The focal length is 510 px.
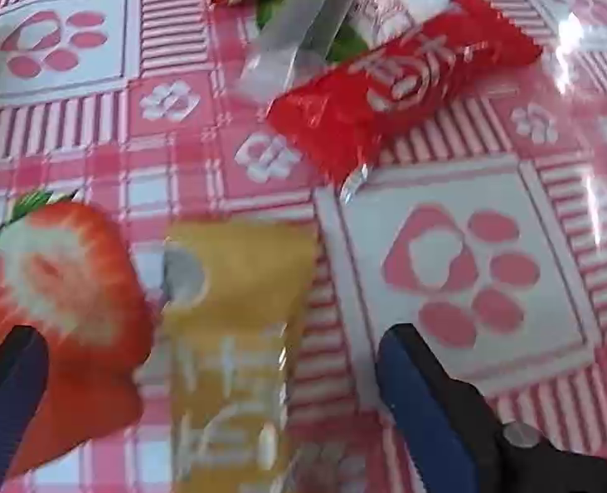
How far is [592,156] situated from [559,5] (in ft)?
0.311

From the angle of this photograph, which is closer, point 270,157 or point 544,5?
point 270,157

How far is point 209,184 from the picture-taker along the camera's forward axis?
0.483 feet

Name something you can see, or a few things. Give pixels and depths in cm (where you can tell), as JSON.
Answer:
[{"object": "clear packet", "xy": [308, 16]}, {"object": "strawberry tablecloth", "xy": [473, 264], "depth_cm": 14.0}, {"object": "yellow snack packet", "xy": [233, 413], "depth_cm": 10.2}, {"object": "long red packet", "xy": [399, 86], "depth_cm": 14.1}]

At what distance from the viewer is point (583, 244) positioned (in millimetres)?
145

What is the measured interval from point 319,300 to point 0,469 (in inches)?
3.40

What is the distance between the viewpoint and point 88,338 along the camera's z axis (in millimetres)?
123

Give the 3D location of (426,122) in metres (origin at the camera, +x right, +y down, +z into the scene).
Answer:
(0.042, -0.040, 0.164)

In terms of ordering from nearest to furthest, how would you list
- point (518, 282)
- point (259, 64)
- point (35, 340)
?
point (35, 340)
point (518, 282)
point (259, 64)

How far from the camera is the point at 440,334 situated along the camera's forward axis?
130 millimetres

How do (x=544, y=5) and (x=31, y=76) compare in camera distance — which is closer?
(x=31, y=76)

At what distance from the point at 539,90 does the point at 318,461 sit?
0.151 meters

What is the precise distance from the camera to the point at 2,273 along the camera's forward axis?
0.421ft

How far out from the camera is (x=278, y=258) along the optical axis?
0.424 feet

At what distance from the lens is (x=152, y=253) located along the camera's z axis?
13.5cm

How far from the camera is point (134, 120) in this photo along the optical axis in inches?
6.19

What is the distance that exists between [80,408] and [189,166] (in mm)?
77

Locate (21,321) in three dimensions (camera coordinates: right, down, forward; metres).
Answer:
(-0.075, 0.022, 0.122)
